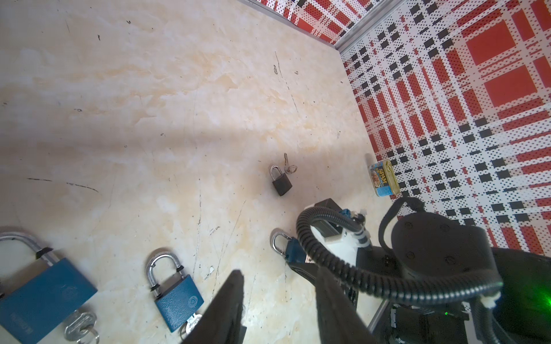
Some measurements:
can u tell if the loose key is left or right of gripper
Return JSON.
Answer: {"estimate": "right"}
